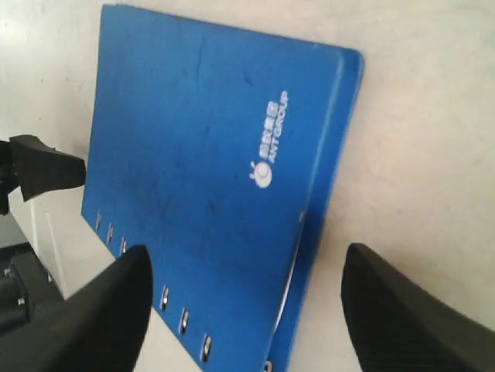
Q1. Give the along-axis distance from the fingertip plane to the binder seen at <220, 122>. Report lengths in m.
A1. 0.060

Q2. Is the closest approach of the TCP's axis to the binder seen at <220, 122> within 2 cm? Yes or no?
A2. No.

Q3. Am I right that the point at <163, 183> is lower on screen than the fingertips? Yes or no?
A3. No.

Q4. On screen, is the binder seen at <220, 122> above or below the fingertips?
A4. Above.

